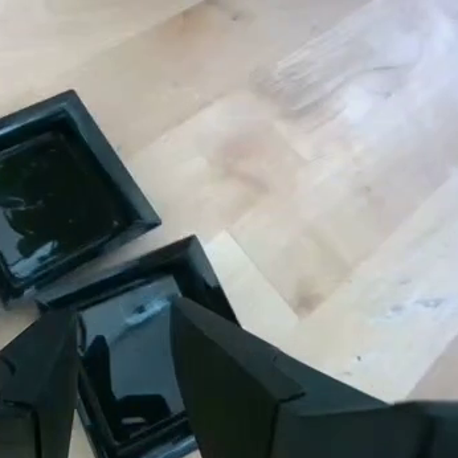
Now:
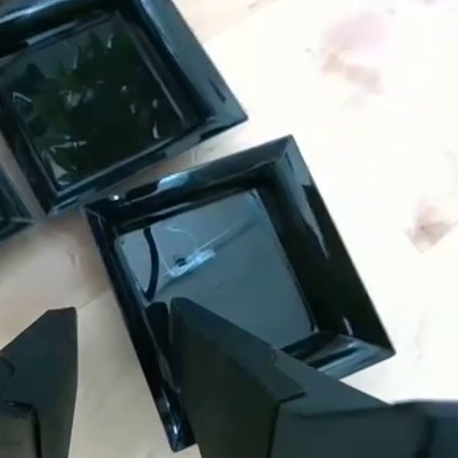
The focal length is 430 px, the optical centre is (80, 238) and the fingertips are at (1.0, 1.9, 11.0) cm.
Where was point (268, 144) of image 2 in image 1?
[178, 241]
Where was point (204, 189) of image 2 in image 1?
[133, 276]
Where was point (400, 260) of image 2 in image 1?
[287, 325]
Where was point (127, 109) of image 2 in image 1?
[70, 213]
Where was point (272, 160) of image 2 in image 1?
[183, 251]
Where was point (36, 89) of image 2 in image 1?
out of view
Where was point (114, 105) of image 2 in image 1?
[60, 209]
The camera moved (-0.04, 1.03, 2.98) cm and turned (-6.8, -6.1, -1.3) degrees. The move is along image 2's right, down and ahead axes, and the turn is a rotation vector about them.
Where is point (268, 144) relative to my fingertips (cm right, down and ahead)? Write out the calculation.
In image 1: (178, 241)
Lens distortion: small
With the camera's turn undone = (178, 241) rotated by (6.8, 6.1, 1.3) degrees = (229, 192)
Parallax in y = 192 − 144 = 48 px
Pixels from centre = 192 − 238 = -46 px
Depth = (focal length × move down − pixels from centre × move ahead) / parallax = (430 × 1.03 − (-46) × 2.98) / 48 = (442.9 − (-137.08)) / 48 = 579.98 / 48 = 12.1 cm
Right of the camera = (x − centre x) × depth / focal length = (268 − 80) × 12.1 / 430 = 5.3 cm
Down from the camera = (y − centre y) × depth / focal length = (144 − 238) × 12.1 / 430 = -2.6 cm
From the fingertips = (right, down, depth) − fingertips = (5.3, -2.6, 12.1) − (1.0, 1.9, 11.0) = (4.3, -4.5, 1.1) cm
Between the fingers? no
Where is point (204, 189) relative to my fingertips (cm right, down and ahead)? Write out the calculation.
In image 1: (133, 276)
Lens distortion: small
With the camera's turn undone = (133, 276) rotated by (6.8, 6.1, 1.3) degrees = (180, 227)
Parallax in y = 227 − 189 = 38 px
Pixels from centre = 227 − 238 = -11 px
Depth = (focal length × move down − pixels from centre × move ahead) / parallax = (430 × 1.03 − (-11) × 2.98) / 38 = (442.9 − (-32.78)) / 38 = 475.68 / 38 = 12.5 cm
Right of the camera = (x − centre x) × depth / focal length = (204 − 80) × 12.5 / 430 = 3.6 cm
Down from the camera = (y − centre y) × depth / focal length = (189 − 238) × 12.5 / 430 = -1.4 cm
From the fingertips = (right, down, depth) − fingertips = (3.6, -1.4, 12.5) − (1.0, 1.9, 11.0) = (2.6, -3.3, 1.5) cm
Between the fingers? no
